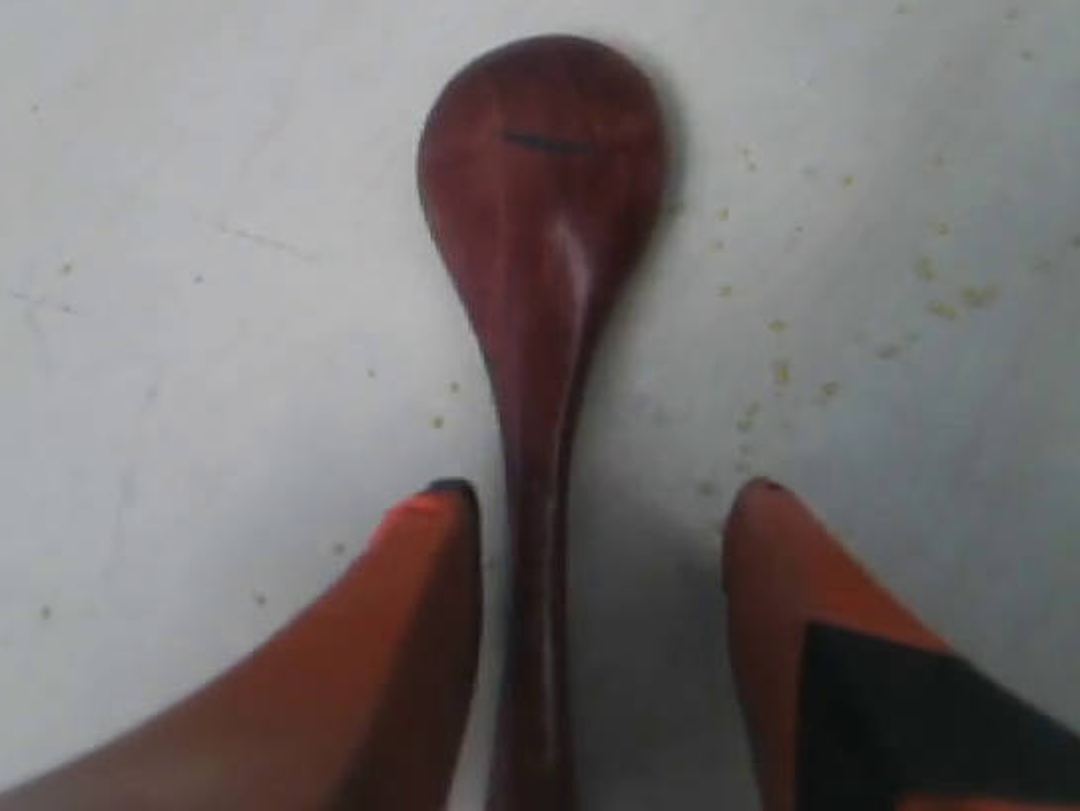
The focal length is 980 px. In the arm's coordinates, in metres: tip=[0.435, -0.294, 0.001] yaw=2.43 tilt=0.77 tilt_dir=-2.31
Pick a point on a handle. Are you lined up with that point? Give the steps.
Handle: pixel (539, 513)
Spot straight below the gripper: (610, 566)
Error right in the image ≈ -0.010 m
Error up in the image ≈ 0.005 m
Image right, in the arm's axes = (cos(yaw), sin(yaw)) = (cos(2.43), sin(2.43)) = (-0.757, 0.653)
Image up, in the arm's axes = (-sin(yaw), cos(yaw)) = (-0.653, -0.757)
Move = error right * image right + error up * image up = -0.010 * (-0.757, 0.653) + 0.005 * (-0.653, -0.757) = (0.004, -0.010) m
Target = tip + move = (0.435, -0.294) + (0.004, -0.010) = (0.439, -0.304) m
Distance to move = sqrt(0.004^2 + (-0.010)^2) = 0.011 m
Lined up (within 0.02 m)? 0.011 < 0.02, so yes
